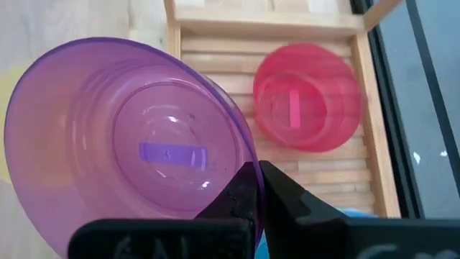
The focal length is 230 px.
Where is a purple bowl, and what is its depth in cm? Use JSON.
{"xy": [130, 144], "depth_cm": 13.9}
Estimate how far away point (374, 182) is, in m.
0.271
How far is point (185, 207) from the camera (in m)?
0.139
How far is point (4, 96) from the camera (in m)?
0.212
